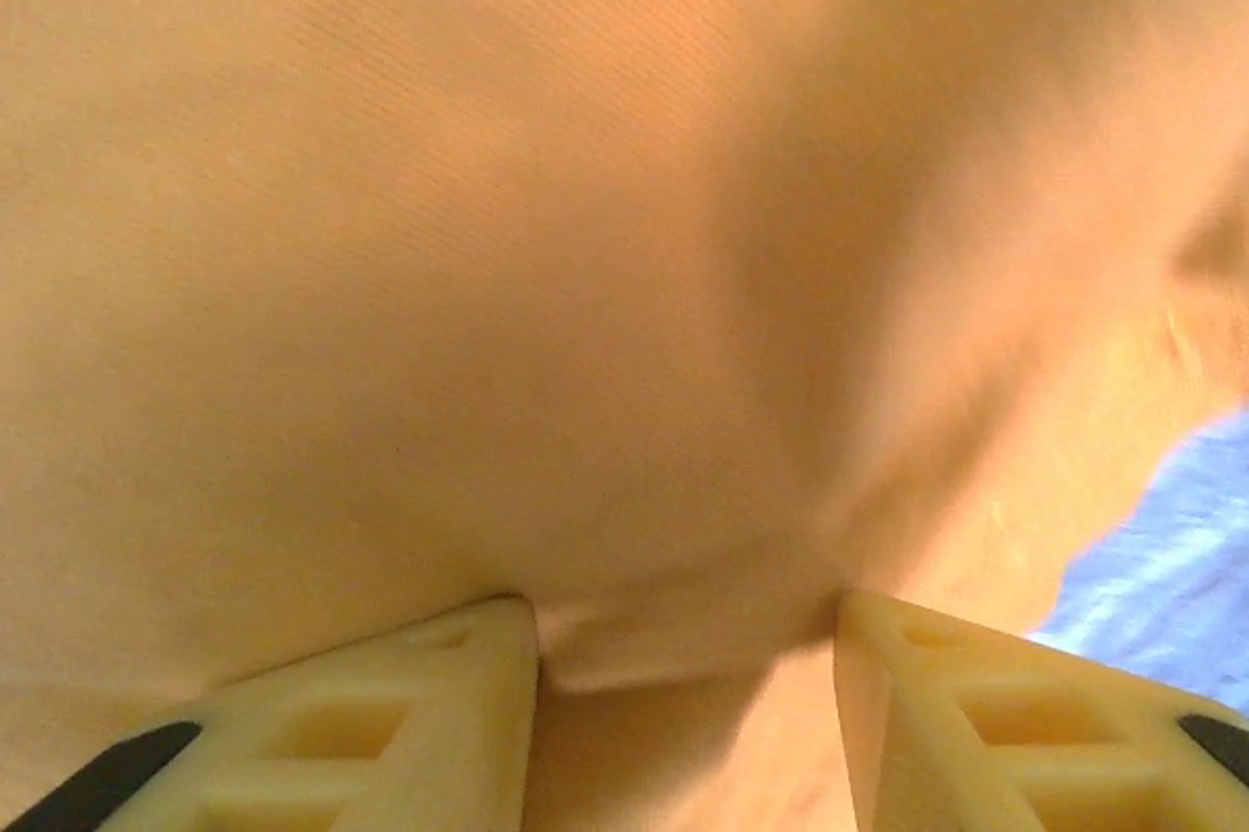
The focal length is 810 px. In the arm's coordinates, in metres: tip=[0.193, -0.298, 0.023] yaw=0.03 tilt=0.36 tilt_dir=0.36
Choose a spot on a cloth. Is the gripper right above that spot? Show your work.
Cloth: pixel (676, 242)
Going straight down, the gripper lands at: (675, 629)
Gap right in the image ≈ -0.001 m
Gap up in the image ≈ 0.046 m
Image right, in the arm's axes = (cos(yaw), sin(yaw)) = (cos(0.03), sin(0.03)) = (1.000, 0.030)
Image up, in the arm's axes = (-sin(yaw), cos(yaw)) = (-0.030, 1.000)
Move = gap right × image right + gap up × image up = -0.001 × (1.000, 0.030) + 0.046 × (-0.030, 1.000) = (-0.002, 0.046) m
New position = tip + move = (0.193, -0.298) + (-0.002, 0.046) = (0.191, -0.252) m
Distance to move = √((-0.002)² + 0.046²) = 0.046 m
Lined up (within 0.02 m)? 0.046 ≥ 0.02, so no
